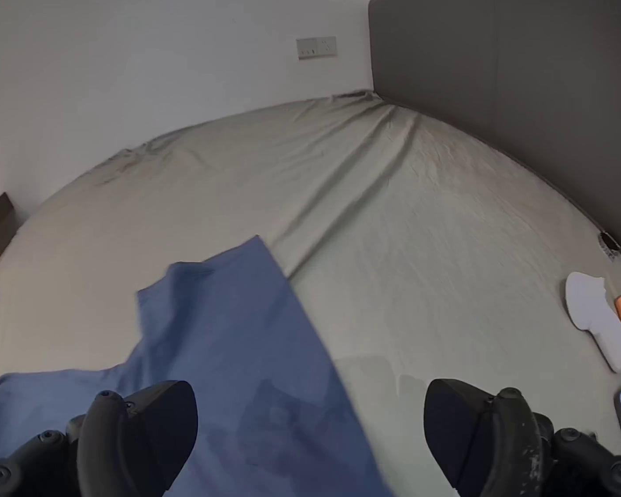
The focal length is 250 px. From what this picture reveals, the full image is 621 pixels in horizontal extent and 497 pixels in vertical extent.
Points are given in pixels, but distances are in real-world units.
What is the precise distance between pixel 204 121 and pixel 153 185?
0.65 m

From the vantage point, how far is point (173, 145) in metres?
0.80

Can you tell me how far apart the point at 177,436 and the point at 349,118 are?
795 mm

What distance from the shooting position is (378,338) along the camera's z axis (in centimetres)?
20.1

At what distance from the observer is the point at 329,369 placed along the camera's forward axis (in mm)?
181

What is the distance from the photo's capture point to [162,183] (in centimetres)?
52.7

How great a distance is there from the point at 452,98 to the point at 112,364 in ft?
3.00

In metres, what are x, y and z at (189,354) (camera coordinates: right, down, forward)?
(-0.112, 0.095, 0.199)

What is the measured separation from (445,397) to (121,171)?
1051 mm

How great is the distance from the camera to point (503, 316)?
191 mm

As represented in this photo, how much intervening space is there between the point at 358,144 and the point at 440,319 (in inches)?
16.73

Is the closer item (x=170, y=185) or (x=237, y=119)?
(x=170, y=185)

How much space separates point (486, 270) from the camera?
0.23m

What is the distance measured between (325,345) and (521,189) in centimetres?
44.8

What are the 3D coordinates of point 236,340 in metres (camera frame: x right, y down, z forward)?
(-0.067, 0.081, 0.208)

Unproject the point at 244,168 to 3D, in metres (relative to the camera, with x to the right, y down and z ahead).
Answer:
(-0.138, -0.167, 0.496)

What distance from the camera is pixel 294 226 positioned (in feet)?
1.07

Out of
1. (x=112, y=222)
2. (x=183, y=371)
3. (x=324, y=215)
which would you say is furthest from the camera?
(x=112, y=222)

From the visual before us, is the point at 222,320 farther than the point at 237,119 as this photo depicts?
No

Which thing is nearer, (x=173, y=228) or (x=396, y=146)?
(x=173, y=228)

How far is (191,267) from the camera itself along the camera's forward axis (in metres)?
0.27

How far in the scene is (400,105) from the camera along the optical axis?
0.83 m

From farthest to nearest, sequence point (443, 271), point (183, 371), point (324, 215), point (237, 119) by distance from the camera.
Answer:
point (237, 119)
point (324, 215)
point (443, 271)
point (183, 371)
